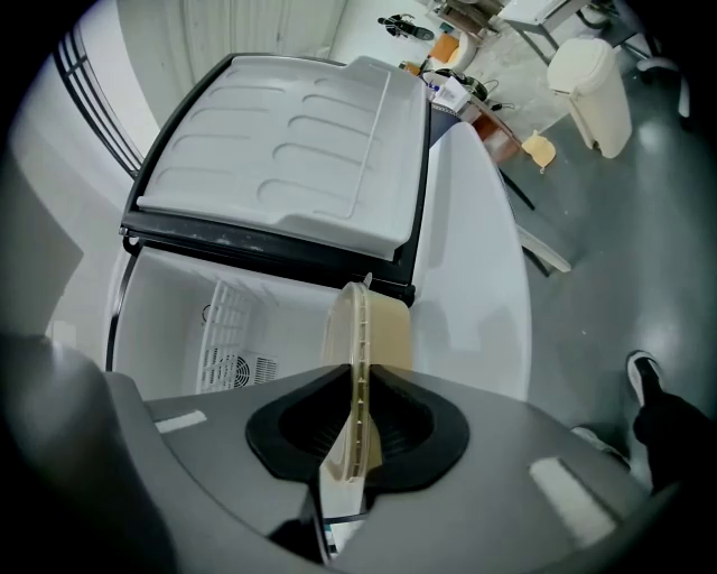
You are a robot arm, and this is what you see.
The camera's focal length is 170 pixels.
> Which is at less depth: point (431, 212) or point (224, 159)?
1: point (224, 159) 2: point (431, 212)
1
> Point (255, 293): more than 14 centimeters from the lens or not?
1: Yes 2: No
1
> How far is point (437, 276) from where the picture was taken?
1: 165.0 centimeters 2: 43.3 centimeters 3: 22.2 centimeters 4: 84.6 centimeters
3
> Depth comparison between point (439, 205) and point (290, 209): which is farther?
1: point (439, 205) 2: point (290, 209)
1
> how far is point (437, 276) from point (290, 209) in real life
1: 36.0 centimeters 2: 11.8 centimeters 3: 20.6 centimeters
3
> how far away is point (419, 216) from the camera in this shot
1: 22.5 centimeters 2: 40.6 centimeters 3: 132.2 centimeters 4: 73.2 centimeters
1
> Work out how far point (419, 216) is from point (439, 205).
1: 7.2 centimeters 2: 5.2 centimeters
2
